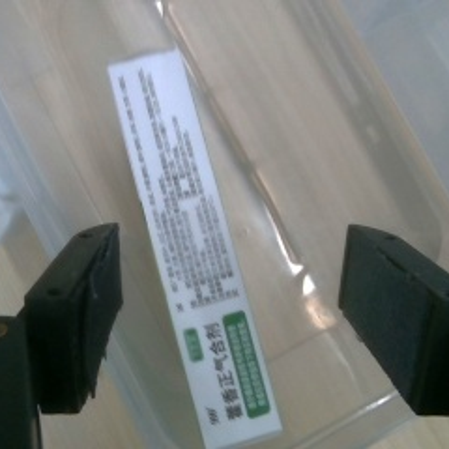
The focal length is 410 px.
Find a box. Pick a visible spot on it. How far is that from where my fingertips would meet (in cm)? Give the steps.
Where the fingertips would meet: pixel (226, 248), depth ≈ 11.2 cm
Box: pixel (191, 232), depth ≈ 13.8 cm
Forward = object depth − fingertip depth = 13.8 − 11.2 = 2.6 cm
Right of the fingertips ≈ -1.0 cm
Down from the fingertips ≈ -0.4 cm
Straight-line distance = √(forward² + right² + down²) = √(2.6² + (-1.0)² + (-0.4)²) = 2.8 cm
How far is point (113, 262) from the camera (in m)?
0.093
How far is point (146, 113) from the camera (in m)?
0.139
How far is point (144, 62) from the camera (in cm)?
14.0
